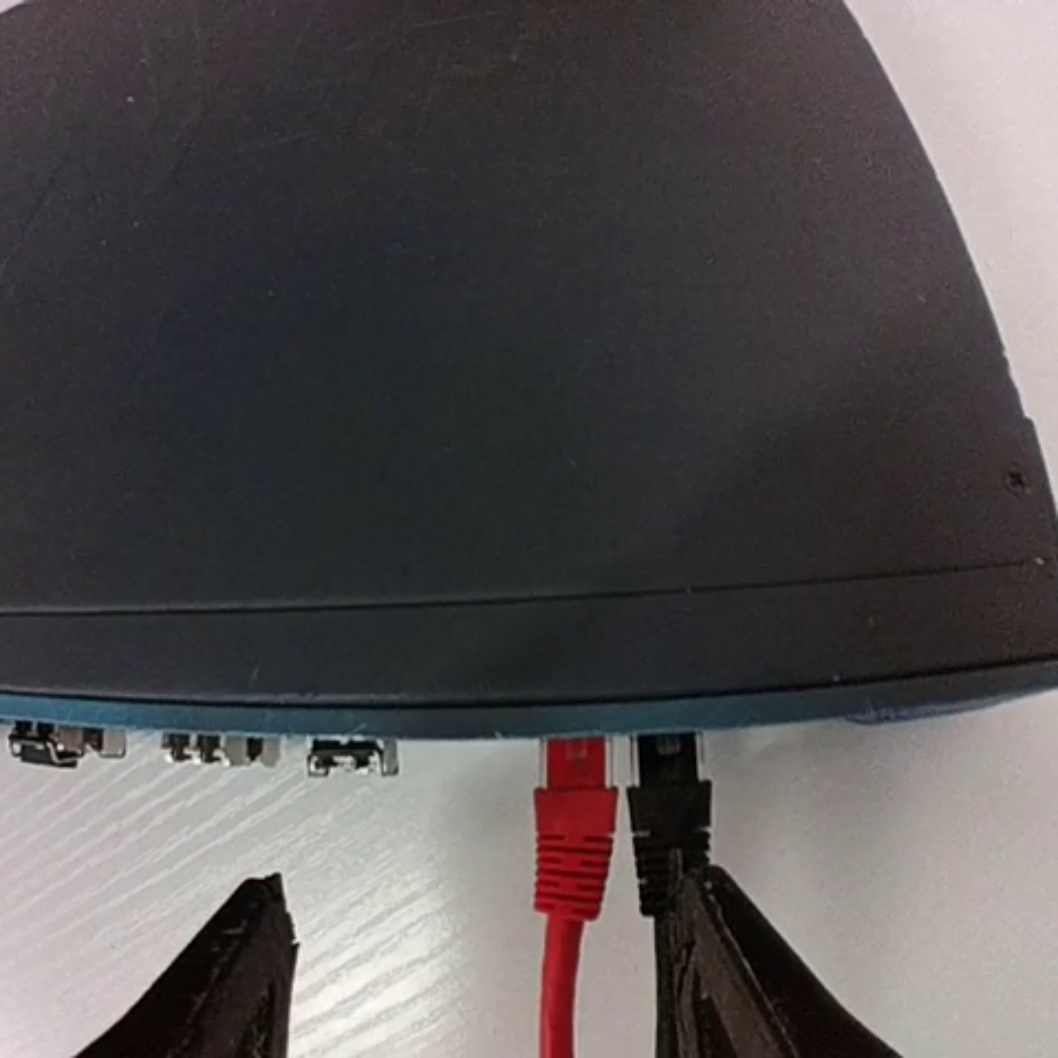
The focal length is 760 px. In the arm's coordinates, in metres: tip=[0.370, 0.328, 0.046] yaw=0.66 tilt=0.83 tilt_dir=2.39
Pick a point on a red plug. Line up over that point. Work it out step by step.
Red plug: pixel (574, 827)
Going straight down, the gripper lands at: (519, 878)
Offset right in the picture ≈ 0.012 m
Offset up in the picture ≈ 0.011 m
Picture right, in the arm's axes = (cos(yaw), sin(yaw)) = (cos(0.66), sin(0.66)) = (0.790, 0.613)
Picture up, in the arm's axes = (-sin(yaw), cos(yaw)) = (-0.613, 0.790)
Move = offset right × picture right + offset up × picture up = 0.012 × (0.790, 0.613) + 0.011 × (-0.613, 0.790) = (0.003, 0.016) m
Goal = tip + move = (0.370, 0.328) + (0.003, 0.016) = (0.373, 0.344) m
Distance to move = √(0.003² + 0.016²) = 0.016 m
Lined up to begin with (within 0.02 m)? 0.016 < 0.02, so yes
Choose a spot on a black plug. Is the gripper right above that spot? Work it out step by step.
Black plug: pixel (666, 799)
Going straight down, the gripper lands at: (519, 878)
Offset right in the picture ≈ 0.027 m
Offset up in the picture ≈ 0.015 m
Picture right, in the arm's axes = (cos(yaw), sin(yaw)) = (cos(0.66), sin(0.66)) = (0.790, 0.613)
Picture up, in the arm's axes = (-sin(yaw), cos(yaw)) = (-0.613, 0.790)
Move = offset right × picture right + offset up × picture up = 0.027 × (0.790, 0.613) + 0.015 × (-0.613, 0.790) = (0.012, 0.028) m
Goal = tip + move = (0.370, 0.328) + (0.012, 0.028) = (0.382, 0.356) m
Distance to move = √(0.012² + 0.028²) = 0.030 m
Lined up (within 0.02 m)? 0.030 ≥ 0.02, so no
